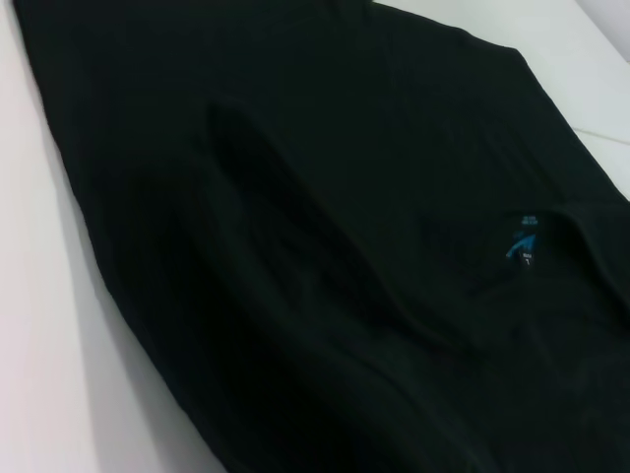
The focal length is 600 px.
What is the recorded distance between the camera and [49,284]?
20.5 centimetres

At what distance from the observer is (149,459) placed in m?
0.189

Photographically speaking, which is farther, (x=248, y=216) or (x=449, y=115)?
(x=449, y=115)

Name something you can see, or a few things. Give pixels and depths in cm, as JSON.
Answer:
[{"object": "shirt", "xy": [296, 198], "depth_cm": 29.3}, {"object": "label", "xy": [524, 247], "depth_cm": 38.7}]

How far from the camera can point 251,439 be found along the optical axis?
0.210 meters

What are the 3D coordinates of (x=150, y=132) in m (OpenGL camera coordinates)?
(-0.069, 0.047, -0.264)

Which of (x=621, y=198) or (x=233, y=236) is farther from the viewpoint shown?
(x=621, y=198)

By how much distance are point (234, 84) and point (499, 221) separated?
19.0 cm

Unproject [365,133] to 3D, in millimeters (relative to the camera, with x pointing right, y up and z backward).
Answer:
(36, 66, -373)

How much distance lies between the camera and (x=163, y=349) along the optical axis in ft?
0.699

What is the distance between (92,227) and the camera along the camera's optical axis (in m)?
0.226

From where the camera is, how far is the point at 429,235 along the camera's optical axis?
0.343m

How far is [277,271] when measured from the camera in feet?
0.857

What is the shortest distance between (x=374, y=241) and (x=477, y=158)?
0.532 ft

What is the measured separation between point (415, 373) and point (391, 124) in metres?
0.187

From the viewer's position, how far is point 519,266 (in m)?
0.371

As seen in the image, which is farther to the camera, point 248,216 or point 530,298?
point 530,298

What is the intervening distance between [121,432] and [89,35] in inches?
7.53
